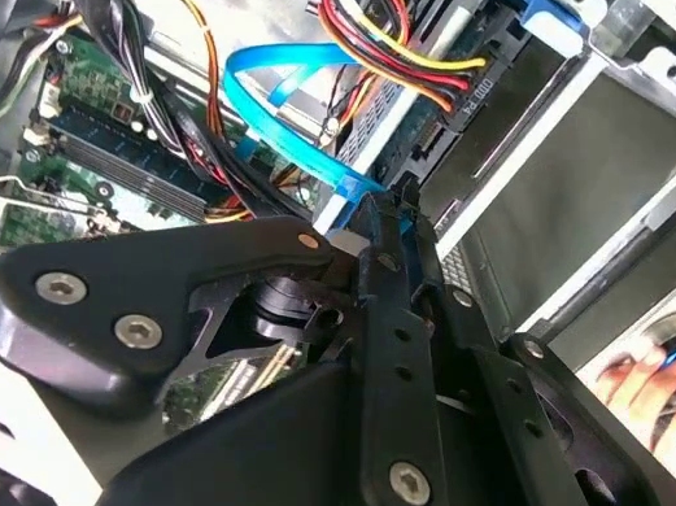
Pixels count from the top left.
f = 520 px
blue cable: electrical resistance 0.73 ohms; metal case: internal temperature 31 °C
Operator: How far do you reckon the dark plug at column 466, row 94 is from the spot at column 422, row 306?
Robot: 6.1 cm
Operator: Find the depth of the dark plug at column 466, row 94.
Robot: 14.3 cm
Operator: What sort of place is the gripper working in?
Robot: It is working inside the opened metal case of a computer.
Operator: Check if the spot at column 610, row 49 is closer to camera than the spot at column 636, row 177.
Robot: yes
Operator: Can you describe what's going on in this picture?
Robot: A black gripper reaches into an open metal case, with its jaws at a flat, bright blue cable. Around it are green circuitry and bundles of colourful wires. Part of a person's hand shows at the right edge.
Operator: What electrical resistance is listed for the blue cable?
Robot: The blue cable's electrical resistance is listed as 0.73 ohms.
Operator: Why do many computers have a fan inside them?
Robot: A fan moves air through the computer to carry heat away from its parts.
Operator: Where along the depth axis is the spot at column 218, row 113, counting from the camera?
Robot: 26.1 cm
